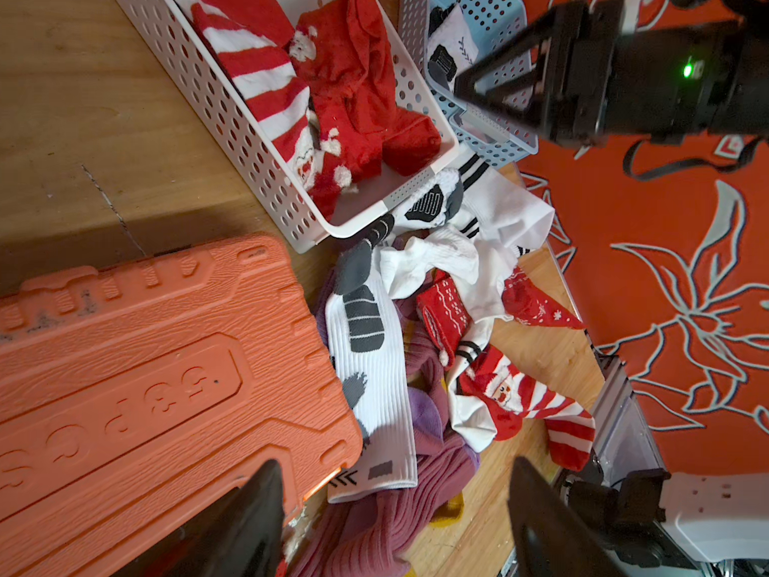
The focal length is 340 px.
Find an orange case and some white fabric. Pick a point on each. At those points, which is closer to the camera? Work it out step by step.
Orange case: at (104, 396), depth ≈ 19.0 cm
White fabric: at (447, 251), depth ≈ 37.8 cm
Depths: 19.0 < 37.8
Answer: orange case
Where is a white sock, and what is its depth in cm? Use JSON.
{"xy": [360, 314], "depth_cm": 31.1}
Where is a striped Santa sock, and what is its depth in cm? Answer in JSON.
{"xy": [494, 379], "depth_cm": 41.2}
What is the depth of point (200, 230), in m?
0.288
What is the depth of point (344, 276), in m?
0.288
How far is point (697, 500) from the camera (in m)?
0.382
